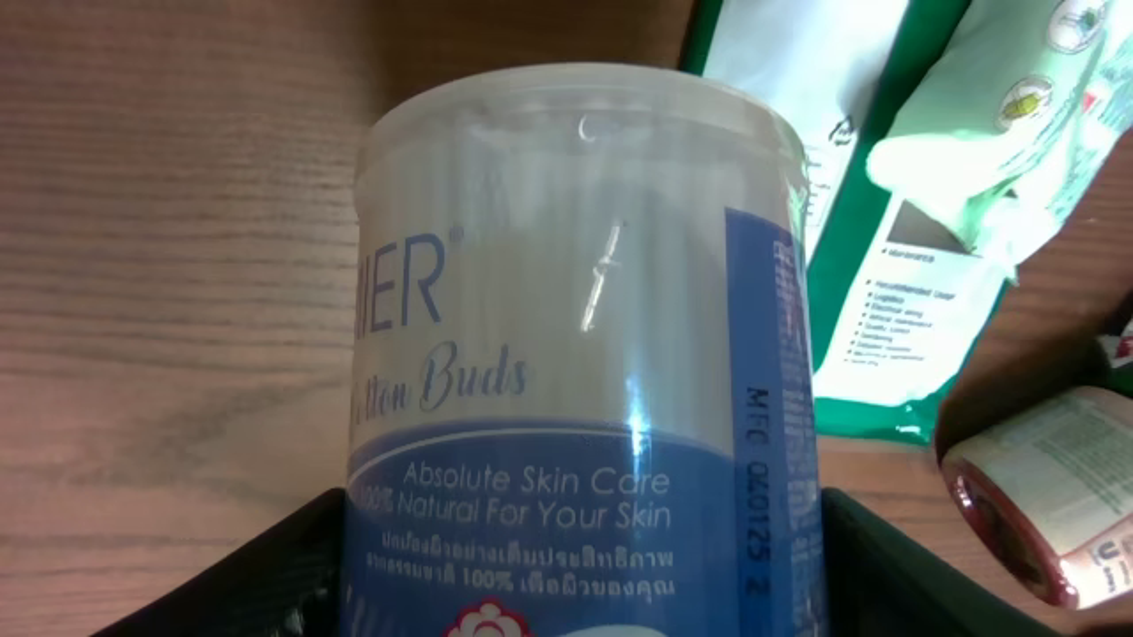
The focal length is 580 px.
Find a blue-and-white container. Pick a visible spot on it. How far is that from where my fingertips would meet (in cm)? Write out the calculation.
Where the fingertips would meet: pixel (565, 522), depth ≈ 9.5 cm
Blue-and-white container: pixel (585, 475), depth ≈ 6.5 cm
Forward = object depth - fingertip depth = 6.5 - 9.5 = -3.0 cm
Right of the fingertips ≈ 0.3 cm
Down from the fingertips ≈ -1.6 cm
Total distance = √(forward² + right² + down²) = √((-3.0)² + 0.3² + (-1.6)²) = 3.4 cm
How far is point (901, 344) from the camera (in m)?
0.201
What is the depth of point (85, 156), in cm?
15.4
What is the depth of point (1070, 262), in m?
0.212
